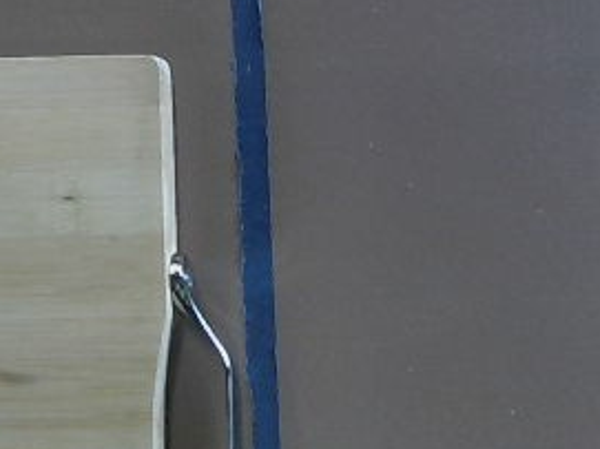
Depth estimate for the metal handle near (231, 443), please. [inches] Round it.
Roughly 13 inches.

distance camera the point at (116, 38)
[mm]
Somewhere near 331 millimetres.

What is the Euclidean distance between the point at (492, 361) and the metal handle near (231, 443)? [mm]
Just about 88 millimetres.

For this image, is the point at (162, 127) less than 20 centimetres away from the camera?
nope

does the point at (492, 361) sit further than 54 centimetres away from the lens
nope

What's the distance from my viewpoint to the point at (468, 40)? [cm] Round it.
The depth is 32 centimetres.

